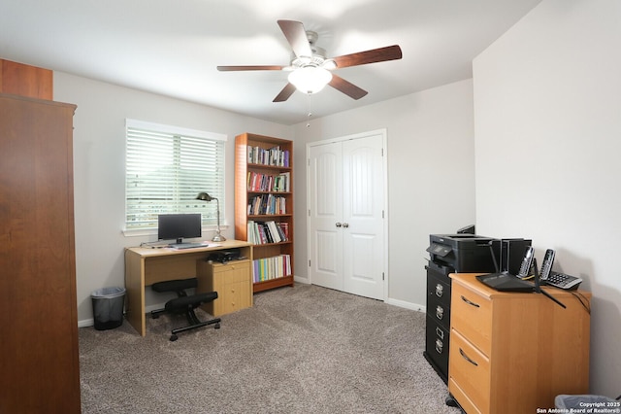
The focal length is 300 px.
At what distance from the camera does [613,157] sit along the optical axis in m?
1.40

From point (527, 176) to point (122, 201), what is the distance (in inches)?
141

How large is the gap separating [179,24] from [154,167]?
1.74 m

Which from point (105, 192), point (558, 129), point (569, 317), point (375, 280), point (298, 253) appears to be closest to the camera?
point (569, 317)

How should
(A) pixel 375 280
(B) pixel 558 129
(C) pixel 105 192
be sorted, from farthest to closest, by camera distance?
(A) pixel 375 280 → (C) pixel 105 192 → (B) pixel 558 129

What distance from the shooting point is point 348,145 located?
3.95m

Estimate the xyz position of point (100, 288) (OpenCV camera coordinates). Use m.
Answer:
(-2.09, 0.81, 2.97)

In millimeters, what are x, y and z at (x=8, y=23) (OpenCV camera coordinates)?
(-2037, -1232, 2008)

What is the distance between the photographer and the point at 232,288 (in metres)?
3.32

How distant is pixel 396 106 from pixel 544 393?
295 cm

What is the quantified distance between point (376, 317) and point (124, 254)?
2.73 metres

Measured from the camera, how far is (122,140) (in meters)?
3.11

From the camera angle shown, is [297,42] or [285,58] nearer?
[297,42]

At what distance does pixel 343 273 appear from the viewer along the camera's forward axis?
4.05 metres

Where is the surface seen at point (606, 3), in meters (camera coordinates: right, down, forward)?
(1.42, -0.97, 1.42)

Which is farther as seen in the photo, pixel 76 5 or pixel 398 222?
pixel 398 222

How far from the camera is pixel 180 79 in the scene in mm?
2918

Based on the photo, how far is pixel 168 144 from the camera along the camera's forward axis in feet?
11.3

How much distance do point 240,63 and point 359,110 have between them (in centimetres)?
176

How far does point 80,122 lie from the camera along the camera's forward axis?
286 cm

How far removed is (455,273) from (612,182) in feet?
2.88

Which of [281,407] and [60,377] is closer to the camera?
[60,377]

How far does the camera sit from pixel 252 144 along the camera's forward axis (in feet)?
13.8
